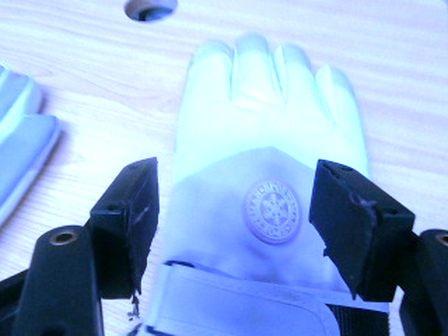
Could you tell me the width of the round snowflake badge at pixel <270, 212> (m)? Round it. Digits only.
0.03

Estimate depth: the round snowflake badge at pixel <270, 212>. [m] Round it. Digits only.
0.14

